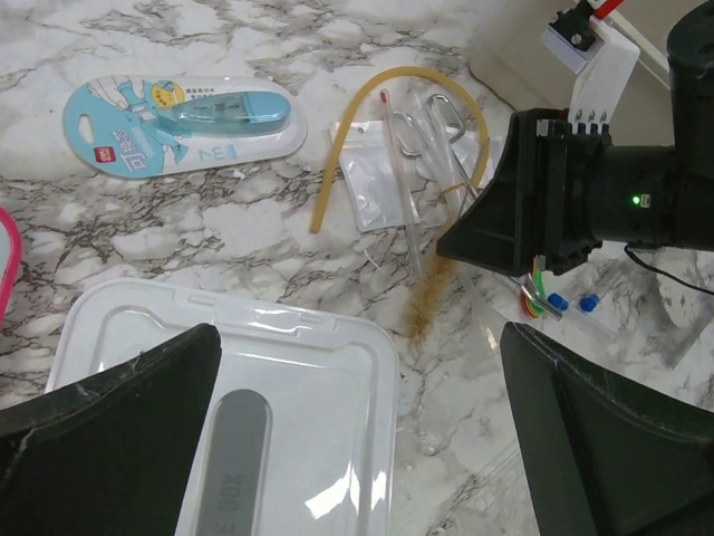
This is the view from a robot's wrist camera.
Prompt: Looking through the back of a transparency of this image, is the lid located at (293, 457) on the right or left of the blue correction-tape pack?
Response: Left.

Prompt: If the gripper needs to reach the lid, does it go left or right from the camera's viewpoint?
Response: Left.

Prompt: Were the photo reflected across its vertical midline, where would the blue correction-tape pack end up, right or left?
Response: Right.

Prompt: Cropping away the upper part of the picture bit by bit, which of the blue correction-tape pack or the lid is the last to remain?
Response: The lid.

